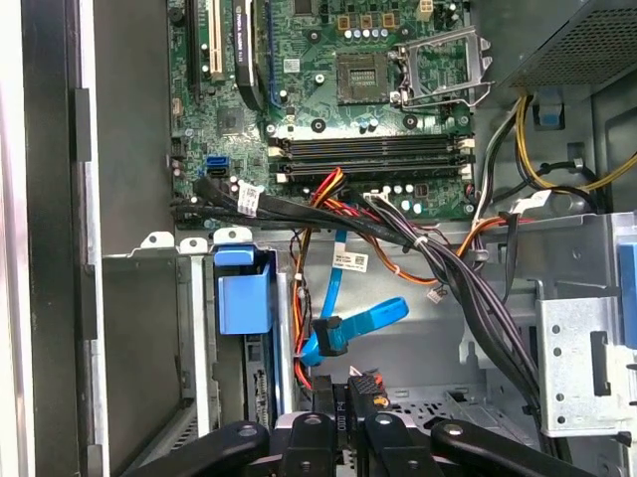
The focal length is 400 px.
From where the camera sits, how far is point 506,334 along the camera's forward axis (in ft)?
0.717

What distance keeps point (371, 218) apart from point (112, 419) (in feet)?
0.619

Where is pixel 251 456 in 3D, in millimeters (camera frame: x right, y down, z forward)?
(-17, 55, 101)

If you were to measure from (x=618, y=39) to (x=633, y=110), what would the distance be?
0.092 m

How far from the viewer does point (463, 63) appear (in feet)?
1.042

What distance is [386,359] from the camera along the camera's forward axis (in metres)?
0.332

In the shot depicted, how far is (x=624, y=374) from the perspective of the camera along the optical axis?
172mm

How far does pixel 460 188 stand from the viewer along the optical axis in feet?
1.047

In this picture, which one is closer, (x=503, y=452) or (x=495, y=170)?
(x=503, y=452)

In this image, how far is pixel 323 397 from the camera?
14.1 cm

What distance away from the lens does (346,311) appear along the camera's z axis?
1.084 ft

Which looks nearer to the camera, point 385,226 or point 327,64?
point 385,226

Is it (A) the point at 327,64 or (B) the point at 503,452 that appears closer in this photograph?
(B) the point at 503,452

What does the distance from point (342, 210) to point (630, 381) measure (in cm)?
17.6

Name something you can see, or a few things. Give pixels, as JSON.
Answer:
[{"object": "light-blue cable", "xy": [363, 318]}]

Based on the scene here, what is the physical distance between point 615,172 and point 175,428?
0.348 meters

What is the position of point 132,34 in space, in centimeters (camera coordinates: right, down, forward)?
(-11.6, -13.2, 24.8)

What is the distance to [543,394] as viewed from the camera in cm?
17.4
